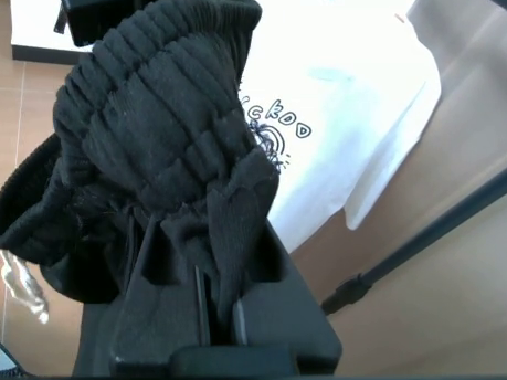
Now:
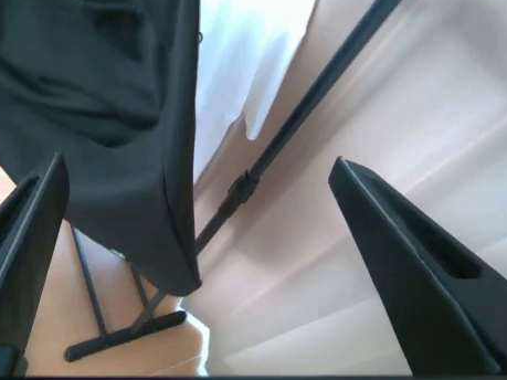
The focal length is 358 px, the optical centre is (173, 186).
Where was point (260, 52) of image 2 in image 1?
[369, 151]
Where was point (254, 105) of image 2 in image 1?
[358, 198]
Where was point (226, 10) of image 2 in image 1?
[339, 110]
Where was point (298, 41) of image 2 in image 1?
[411, 146]
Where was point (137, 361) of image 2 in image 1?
out of view
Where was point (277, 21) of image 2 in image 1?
[391, 126]
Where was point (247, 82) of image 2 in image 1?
[354, 176]
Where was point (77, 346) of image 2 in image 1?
out of view
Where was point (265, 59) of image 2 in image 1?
[374, 157]
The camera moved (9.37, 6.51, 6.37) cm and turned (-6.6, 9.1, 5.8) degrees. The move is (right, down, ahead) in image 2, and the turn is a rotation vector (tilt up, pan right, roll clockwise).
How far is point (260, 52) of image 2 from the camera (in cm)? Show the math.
In image 1: (369, 151)
Lens distortion: small
Without the rotation = (369, 151) rotated by (6.6, -9.1, -5.8) degrees = (297, 97)
Parallax in y = 97 − 52 = 45 px
Pixels from centre = 97 − 186 = -89 px
Depth = (focal length × move down − pixels from centre × move ahead) / parallax = (358 × 6.51 − (-89) × 6.37) / 45 = (2330.58 − (-566.93)) / 45 = 2897.51 / 45 = 64.4 cm
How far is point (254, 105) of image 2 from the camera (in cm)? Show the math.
In image 1: (358, 198)
Lens distortion: small
Without the rotation = (358, 198) rotated by (6.6, -9.1, -5.8) degrees = (290, 142)
Parallax in y = 142 − 105 = 37 px
Pixels from centre = 142 − 186 = -44 px
Depth = (focal length × move down − pixels from centre × move ahead) / parallax = (358 × 6.51 − (-44) × 6.37) / 37 = (2330.58 − (-280.28)) / 37 = 2610.86 / 37 = 70.6 cm
